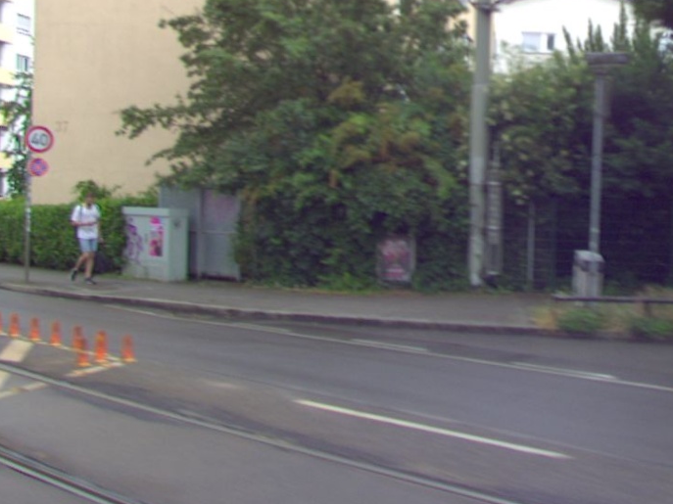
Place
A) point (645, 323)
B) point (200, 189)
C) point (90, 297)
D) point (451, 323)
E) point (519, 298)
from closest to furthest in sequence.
point (645, 323) < point (451, 323) < point (519, 298) < point (90, 297) < point (200, 189)

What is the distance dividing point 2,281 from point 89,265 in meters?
2.12

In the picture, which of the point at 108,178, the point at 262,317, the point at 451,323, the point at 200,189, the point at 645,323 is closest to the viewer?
the point at 645,323

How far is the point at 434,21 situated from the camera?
882 inches

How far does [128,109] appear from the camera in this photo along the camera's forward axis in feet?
94.1

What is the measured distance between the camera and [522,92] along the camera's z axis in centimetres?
1898

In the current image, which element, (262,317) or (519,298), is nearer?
(262,317)

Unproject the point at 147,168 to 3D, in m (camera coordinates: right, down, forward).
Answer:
(-5.08, -2.26, 28.51)

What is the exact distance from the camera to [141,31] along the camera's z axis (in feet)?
93.3

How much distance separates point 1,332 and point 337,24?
414 inches

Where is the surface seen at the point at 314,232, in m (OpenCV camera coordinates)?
(-0.37, -0.38, 19.90)

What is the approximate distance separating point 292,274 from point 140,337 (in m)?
7.11

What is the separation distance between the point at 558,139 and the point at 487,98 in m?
1.62

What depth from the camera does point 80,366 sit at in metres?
10.7

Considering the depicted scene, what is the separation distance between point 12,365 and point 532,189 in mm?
10937

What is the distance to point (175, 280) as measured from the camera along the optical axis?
22.4 m

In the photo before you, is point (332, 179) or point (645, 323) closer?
point (645, 323)

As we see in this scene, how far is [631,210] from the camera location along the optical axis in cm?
1951

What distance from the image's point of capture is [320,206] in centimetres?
1979

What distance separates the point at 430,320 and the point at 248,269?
705 centimetres

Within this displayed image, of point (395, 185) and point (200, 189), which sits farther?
point (200, 189)

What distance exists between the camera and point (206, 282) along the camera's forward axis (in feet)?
72.1

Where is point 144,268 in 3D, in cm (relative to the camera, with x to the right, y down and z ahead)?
(-413, 34, 2289)
